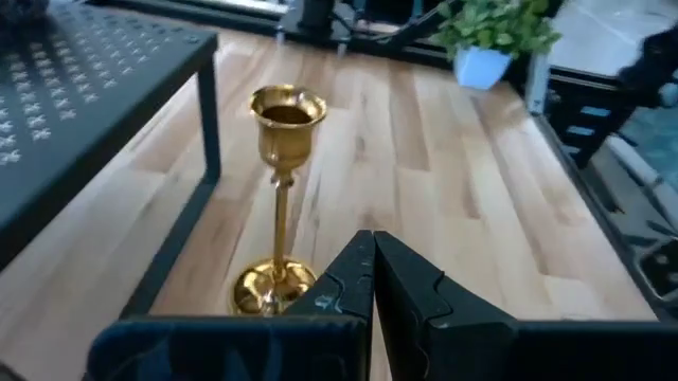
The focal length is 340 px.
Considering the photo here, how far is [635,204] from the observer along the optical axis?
1987 millimetres

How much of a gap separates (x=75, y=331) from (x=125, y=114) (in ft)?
0.495

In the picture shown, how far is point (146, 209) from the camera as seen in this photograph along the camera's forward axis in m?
0.291

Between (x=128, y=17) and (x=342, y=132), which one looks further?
(x=342, y=132)

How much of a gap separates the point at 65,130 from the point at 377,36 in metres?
0.558

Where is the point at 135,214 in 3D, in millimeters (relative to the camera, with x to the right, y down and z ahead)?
(-173, 16, 286)

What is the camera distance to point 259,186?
1.085ft

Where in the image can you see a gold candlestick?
(280,201)

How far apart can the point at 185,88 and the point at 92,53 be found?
24.9 centimetres

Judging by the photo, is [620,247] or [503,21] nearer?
[620,247]

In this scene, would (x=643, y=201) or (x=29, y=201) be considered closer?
(x=29, y=201)

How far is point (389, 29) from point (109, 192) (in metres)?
0.533

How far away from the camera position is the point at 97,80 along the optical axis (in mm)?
177

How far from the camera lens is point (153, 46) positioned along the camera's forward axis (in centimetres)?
21.5

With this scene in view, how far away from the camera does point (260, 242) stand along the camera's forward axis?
0.932 feet

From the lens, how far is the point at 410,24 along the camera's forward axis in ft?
1.899

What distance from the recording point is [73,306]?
22.5 centimetres

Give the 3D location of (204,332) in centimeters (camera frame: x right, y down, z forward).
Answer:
(-1.4, 1.4, 3.5)
